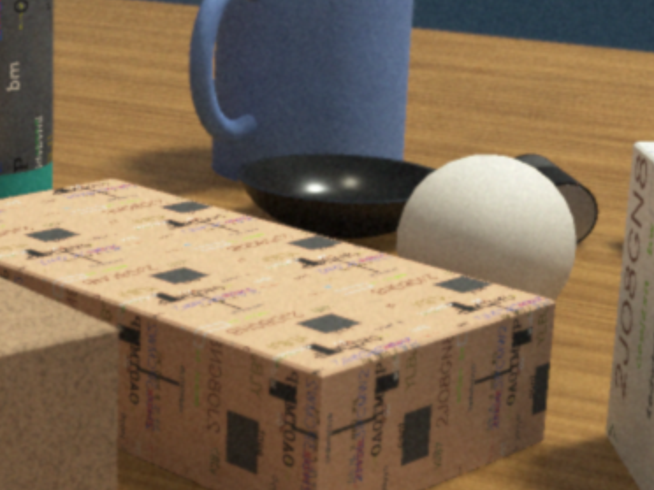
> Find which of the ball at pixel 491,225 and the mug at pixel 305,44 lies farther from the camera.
the mug
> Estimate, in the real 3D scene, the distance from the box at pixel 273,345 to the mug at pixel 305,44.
33.2 cm
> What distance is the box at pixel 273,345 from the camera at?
41.9 cm
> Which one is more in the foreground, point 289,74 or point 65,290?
point 65,290
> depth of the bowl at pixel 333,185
72.2 cm
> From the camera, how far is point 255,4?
73.6 cm
